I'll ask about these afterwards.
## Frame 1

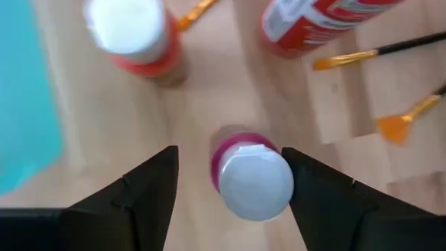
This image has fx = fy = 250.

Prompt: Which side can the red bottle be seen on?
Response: right

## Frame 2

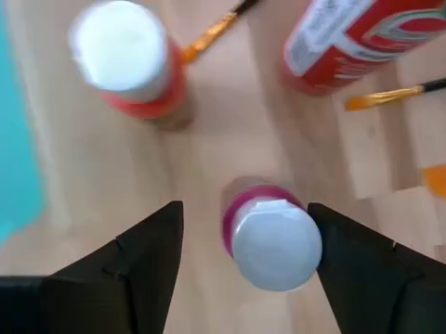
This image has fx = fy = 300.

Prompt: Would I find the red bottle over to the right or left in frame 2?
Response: right

